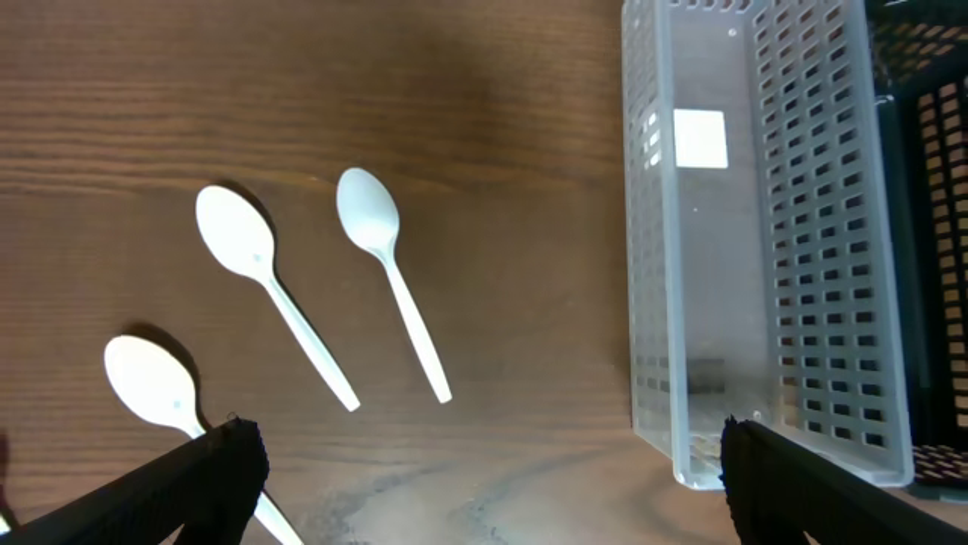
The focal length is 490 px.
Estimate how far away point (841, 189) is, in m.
0.29
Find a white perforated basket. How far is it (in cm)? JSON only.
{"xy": [764, 305], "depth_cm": 35.0}
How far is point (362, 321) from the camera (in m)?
0.32
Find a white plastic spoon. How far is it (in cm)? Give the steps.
Location: (365, 202)
Edge pixels: (349, 169), (446, 401)
Size in pixels = sqrt((446 - 349)^2 + (401 - 169)^2) = 251 px
Physical size ≈ 16.8 cm
Depth = focal length * physical size / size in pixels = 490 * 16.8 / 251 = 32.8 cm
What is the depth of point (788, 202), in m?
0.34
